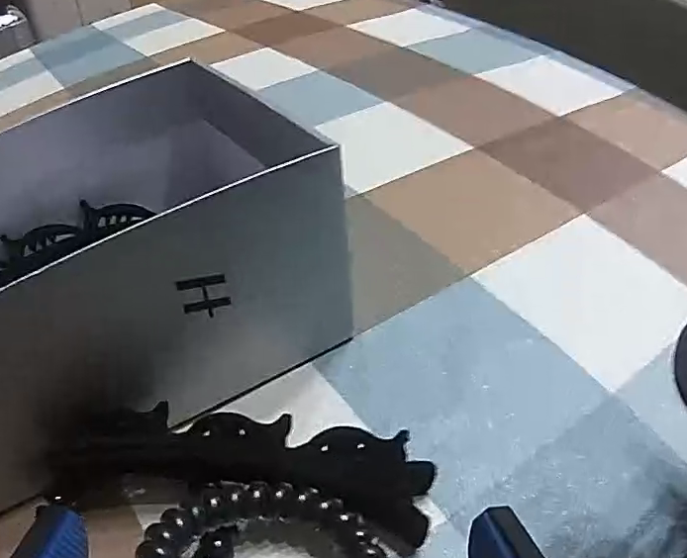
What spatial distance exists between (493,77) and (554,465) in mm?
250

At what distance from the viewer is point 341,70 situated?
348 millimetres

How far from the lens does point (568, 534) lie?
0.132 m

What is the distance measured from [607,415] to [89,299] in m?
0.138

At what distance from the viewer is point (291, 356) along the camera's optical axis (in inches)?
6.74

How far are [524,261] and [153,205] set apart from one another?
139mm

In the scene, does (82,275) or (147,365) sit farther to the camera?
(147,365)

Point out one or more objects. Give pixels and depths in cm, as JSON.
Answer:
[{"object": "grey padded board", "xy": [673, 52], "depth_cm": 36.3}, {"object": "silver box", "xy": [40, 399], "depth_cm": 12.9}]

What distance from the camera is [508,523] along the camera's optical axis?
3.89 inches

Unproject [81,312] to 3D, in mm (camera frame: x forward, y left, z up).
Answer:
(124, 57, -6)

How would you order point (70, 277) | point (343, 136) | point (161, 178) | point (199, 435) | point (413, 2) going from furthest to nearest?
point (413, 2), point (343, 136), point (161, 178), point (199, 435), point (70, 277)

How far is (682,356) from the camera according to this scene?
0.101 metres

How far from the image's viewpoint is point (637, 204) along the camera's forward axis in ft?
0.770

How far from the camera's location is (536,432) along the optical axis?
155 millimetres

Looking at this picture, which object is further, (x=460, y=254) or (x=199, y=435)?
(x=460, y=254)

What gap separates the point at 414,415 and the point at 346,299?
0.122 ft

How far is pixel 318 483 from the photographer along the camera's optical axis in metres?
0.134

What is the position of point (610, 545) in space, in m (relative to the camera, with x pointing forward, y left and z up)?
(0.128, -0.067, -0.062)
